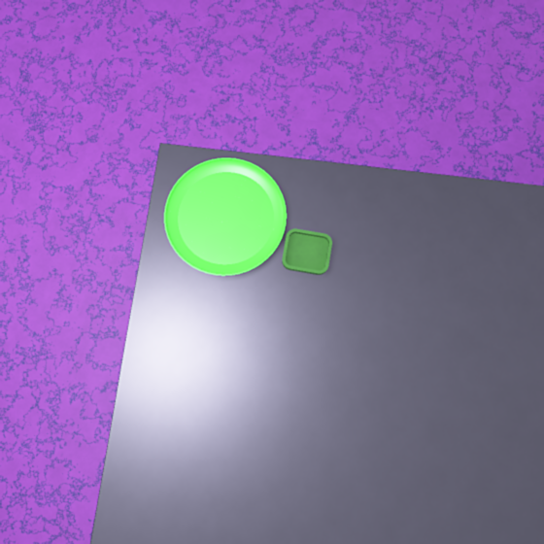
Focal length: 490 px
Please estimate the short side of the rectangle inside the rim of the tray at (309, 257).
about 0.080 m
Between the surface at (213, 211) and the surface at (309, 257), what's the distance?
about 0.248 m
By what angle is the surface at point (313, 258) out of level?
about 0°
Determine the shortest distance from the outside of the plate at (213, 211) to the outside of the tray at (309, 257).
about 0.009 m
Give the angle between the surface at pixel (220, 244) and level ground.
about 0°
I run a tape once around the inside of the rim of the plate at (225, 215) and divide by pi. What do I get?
about 0.274 m
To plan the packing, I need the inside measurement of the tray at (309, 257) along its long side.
about 0.092 m
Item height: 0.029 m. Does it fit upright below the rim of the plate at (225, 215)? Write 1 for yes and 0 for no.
0
